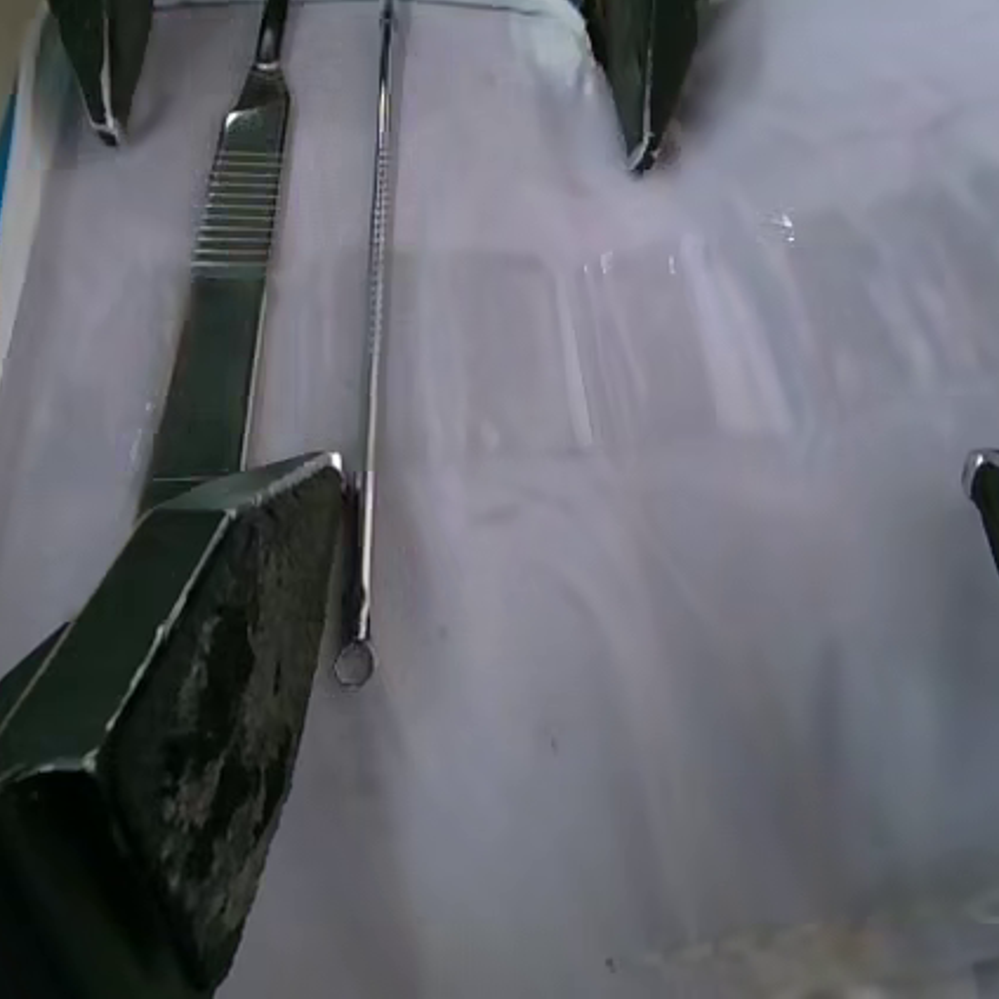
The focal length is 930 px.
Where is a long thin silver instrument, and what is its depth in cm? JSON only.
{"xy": [208, 404], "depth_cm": 11.7}
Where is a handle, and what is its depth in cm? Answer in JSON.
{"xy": [272, 27], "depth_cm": 15.3}
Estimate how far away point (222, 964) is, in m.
0.07
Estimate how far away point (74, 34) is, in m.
0.13
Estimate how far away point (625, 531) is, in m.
0.11
